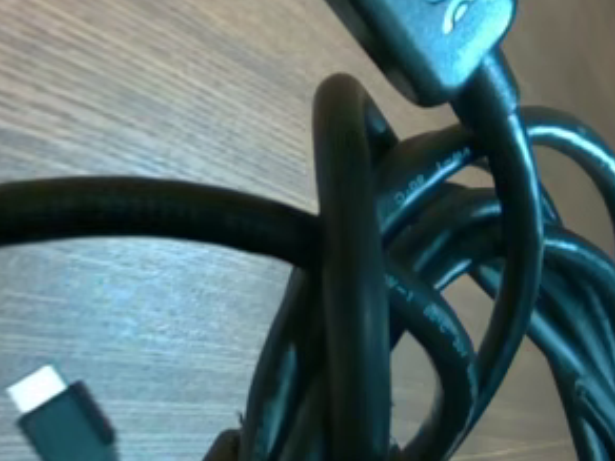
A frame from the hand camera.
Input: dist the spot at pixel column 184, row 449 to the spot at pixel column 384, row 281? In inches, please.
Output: 8.9 in
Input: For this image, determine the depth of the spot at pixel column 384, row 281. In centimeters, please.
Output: 7.8 cm
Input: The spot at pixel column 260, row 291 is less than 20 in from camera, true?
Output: yes
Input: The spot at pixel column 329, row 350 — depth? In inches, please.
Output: 3.0 in
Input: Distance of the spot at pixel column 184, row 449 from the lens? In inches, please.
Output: 11.0 in
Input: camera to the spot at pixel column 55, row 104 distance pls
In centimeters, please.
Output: 20.7 cm
